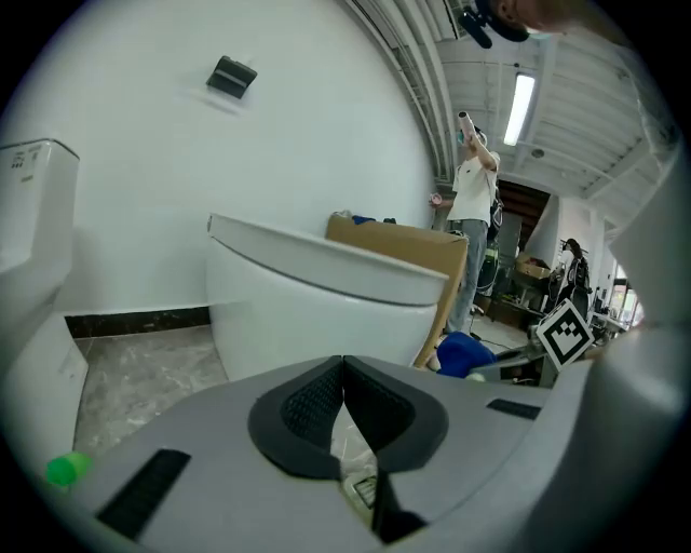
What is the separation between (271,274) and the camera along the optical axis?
17.7cm

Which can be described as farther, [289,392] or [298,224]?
[298,224]

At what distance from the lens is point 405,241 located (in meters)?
0.742

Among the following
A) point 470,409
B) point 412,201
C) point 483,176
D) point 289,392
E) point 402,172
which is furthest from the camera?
point 412,201

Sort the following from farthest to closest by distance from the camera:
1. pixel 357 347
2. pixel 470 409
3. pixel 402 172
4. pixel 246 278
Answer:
pixel 402 172 > pixel 246 278 > pixel 357 347 > pixel 470 409

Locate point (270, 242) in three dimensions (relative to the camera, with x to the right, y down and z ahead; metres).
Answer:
(-0.082, -0.041, 0.172)

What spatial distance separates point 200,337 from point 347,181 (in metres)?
1.215

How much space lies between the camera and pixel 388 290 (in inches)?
6.21

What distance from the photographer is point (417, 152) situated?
1.882m

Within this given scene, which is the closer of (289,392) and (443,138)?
(289,392)

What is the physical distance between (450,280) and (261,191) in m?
0.934

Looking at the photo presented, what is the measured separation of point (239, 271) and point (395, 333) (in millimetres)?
229

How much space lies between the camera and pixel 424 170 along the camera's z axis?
232.2 centimetres

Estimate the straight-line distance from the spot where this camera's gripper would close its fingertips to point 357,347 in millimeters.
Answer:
59

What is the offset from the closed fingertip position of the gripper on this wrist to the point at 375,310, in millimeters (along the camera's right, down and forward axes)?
(23, -21, 49)

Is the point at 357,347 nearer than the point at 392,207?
Yes

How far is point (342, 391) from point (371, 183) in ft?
4.904

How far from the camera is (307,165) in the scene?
76.8cm

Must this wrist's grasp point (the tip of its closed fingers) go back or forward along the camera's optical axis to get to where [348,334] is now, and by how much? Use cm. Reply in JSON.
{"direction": "forward", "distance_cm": 5.2}

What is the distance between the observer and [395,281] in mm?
156

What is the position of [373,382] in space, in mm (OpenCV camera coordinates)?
(15, 55, 76)

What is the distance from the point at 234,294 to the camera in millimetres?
233

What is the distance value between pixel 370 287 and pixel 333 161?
104.4 centimetres

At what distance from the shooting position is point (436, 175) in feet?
9.510

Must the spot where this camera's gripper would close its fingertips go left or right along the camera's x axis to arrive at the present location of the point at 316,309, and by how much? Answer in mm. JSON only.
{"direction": "left", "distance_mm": 35}

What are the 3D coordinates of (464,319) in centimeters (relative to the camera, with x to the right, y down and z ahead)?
(84.9, 28.6, 97.3)

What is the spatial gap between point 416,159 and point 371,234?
202.6 centimetres
